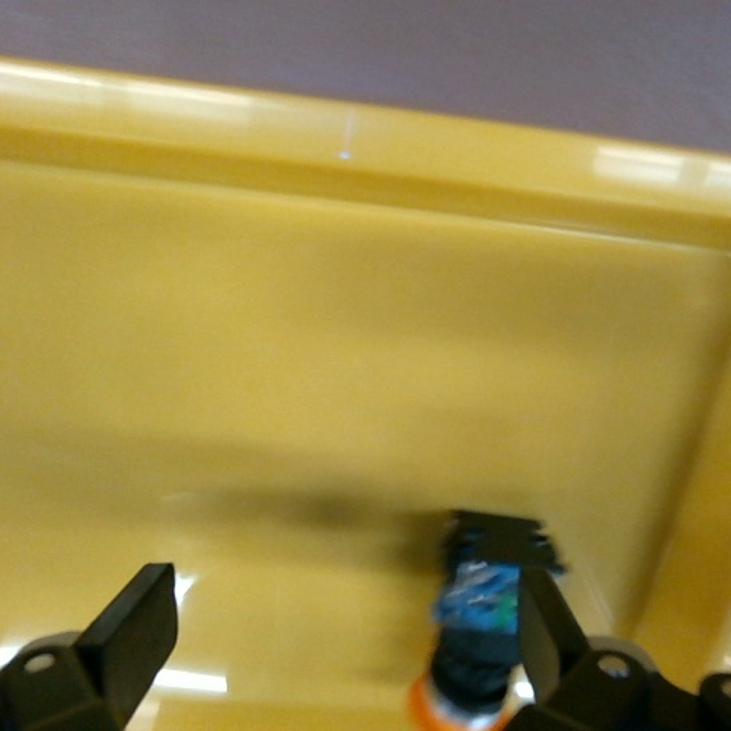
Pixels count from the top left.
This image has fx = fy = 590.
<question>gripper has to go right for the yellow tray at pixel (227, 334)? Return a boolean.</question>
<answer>false</answer>
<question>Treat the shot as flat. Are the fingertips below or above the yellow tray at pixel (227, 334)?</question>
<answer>below</answer>
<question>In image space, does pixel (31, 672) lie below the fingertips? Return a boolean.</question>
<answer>true</answer>
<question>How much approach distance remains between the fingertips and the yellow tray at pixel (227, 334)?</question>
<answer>roughly 0.023 meters</answer>
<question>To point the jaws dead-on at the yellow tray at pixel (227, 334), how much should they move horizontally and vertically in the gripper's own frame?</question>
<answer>left 0.039 meters, then up 0.068 meters</answer>
